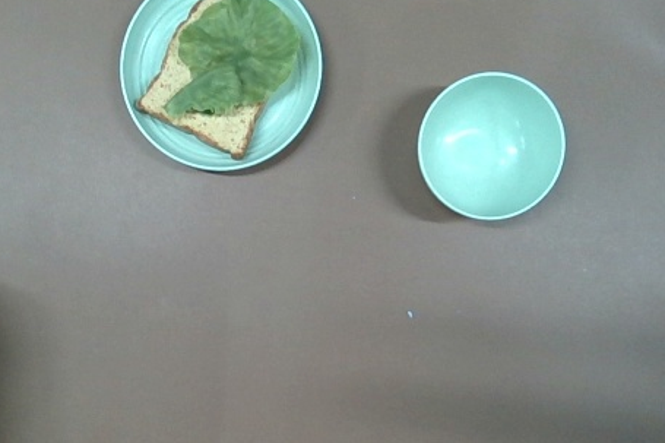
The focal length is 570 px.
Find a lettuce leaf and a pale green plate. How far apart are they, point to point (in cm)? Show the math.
Lettuce leaf: pixel (240, 48), depth ≈ 54.6 cm
Pale green plate: pixel (288, 110), depth ≈ 56.6 cm
Gap in the image plane ≈ 7.1 cm
Depth gap = 56.6 - 54.6 = 2.0 cm
Total distance = √(gap in the image plane² + depth gap²) = √(7.1² + 2.0²) = 7.4 cm
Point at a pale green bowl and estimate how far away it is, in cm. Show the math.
Location: (493, 136)
Edge pixels: (418, 145), (564, 145)
Apparent size = 564 - 418 = 146 px
True size ≈ 13.5 cm
Distance = focal length · true size / apparent size = 570 · 13.5 / 146 = 52.7 cm
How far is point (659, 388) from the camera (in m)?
0.584
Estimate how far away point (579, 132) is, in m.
0.569
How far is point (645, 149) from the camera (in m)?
0.568
